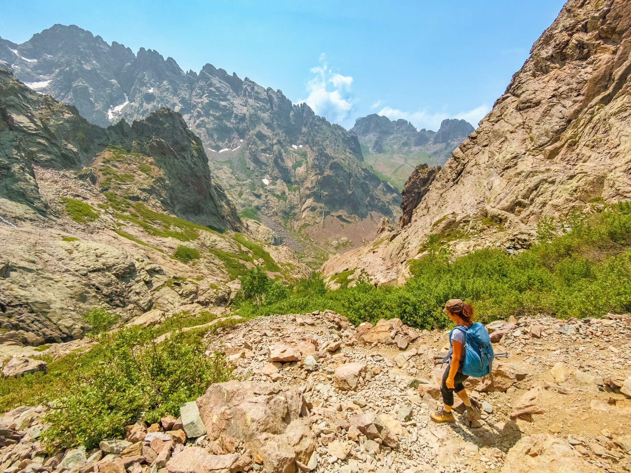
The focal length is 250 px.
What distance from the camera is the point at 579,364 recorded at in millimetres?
6997

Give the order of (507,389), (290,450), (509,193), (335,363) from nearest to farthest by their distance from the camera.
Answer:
(290,450) < (507,389) < (335,363) < (509,193)

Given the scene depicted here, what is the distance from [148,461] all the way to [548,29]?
240 ft

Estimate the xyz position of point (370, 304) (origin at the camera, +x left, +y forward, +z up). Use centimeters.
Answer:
(-329, 1476, -402)

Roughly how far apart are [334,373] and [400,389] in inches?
80.6

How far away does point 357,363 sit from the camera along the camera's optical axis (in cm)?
851

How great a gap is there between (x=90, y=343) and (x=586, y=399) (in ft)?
117

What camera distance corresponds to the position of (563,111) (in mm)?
36694

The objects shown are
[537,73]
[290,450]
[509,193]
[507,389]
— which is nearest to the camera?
[290,450]

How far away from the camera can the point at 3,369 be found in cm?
1493

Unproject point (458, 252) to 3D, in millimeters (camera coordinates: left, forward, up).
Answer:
(-16141, 28087, -1885)

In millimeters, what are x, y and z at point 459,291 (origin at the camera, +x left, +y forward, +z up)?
(-7906, 13661, -3008)

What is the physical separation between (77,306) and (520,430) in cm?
4554

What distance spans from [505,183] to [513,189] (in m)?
2.78

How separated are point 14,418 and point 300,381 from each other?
306 inches

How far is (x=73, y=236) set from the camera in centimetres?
4830

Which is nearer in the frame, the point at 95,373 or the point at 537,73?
the point at 95,373

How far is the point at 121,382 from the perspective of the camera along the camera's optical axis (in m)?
6.28

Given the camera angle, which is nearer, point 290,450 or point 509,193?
point 290,450

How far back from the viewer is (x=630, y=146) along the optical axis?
26.0 metres

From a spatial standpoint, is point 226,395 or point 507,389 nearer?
point 226,395

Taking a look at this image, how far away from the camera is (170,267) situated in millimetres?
58940

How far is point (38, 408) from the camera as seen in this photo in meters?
7.22
